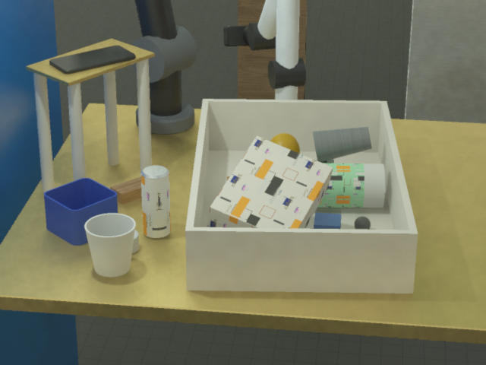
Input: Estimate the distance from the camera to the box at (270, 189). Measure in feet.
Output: 7.0 ft
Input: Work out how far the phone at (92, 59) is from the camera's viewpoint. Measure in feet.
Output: 7.6 ft
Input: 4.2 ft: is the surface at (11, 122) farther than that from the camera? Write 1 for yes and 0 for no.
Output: 1
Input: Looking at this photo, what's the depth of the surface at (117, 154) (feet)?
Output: 8.3 ft
